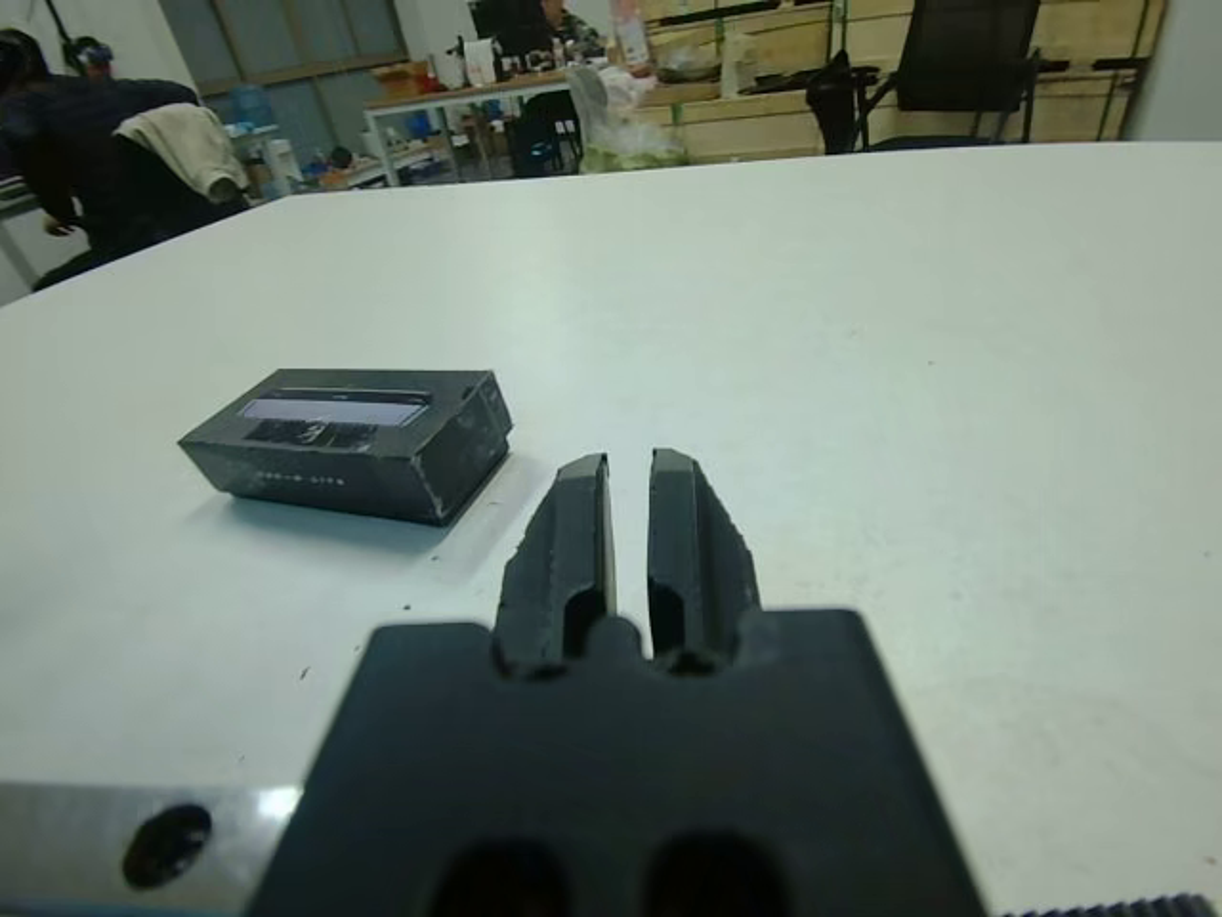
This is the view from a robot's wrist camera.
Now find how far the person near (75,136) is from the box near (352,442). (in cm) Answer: 210.3 centimeters
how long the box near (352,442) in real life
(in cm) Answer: 12.8 centimeters
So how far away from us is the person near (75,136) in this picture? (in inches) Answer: 57.2 inches
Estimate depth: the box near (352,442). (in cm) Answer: 19.5 centimeters
